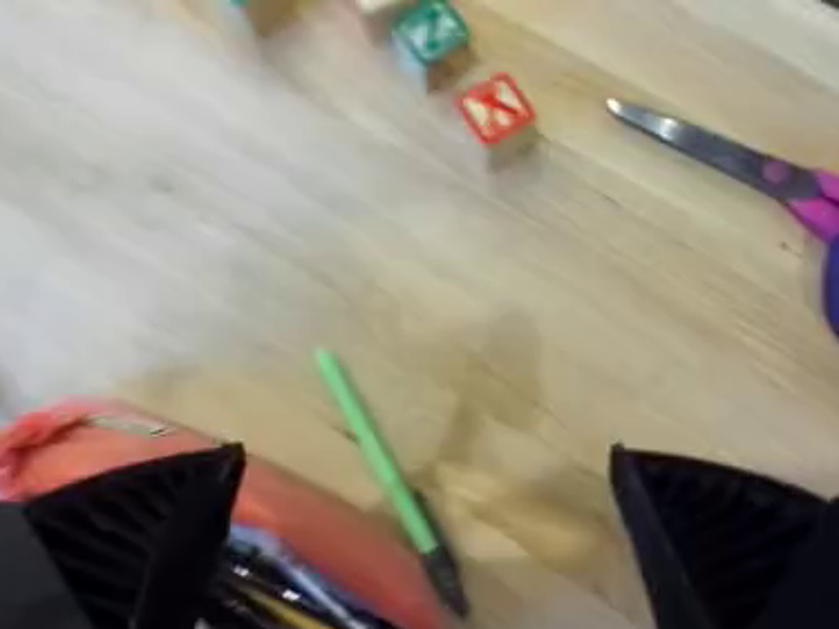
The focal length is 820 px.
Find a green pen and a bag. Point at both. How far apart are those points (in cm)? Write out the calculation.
Green pen: pixel (381, 475), depth ≈ 39.6 cm
Bag: pixel (274, 558), depth ≈ 35.9 cm
Difference in the image plane ≈ 5.6 cm
Depth difference = 39.6 − 35.9 = 3.7 cm
Straight-line distance = √(difference in the image plane² + depth difference²) = √(5.6² + 3.7²) = 6.7 cm
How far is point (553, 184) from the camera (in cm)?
41.8
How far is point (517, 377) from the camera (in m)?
0.41
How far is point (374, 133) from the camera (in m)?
0.43
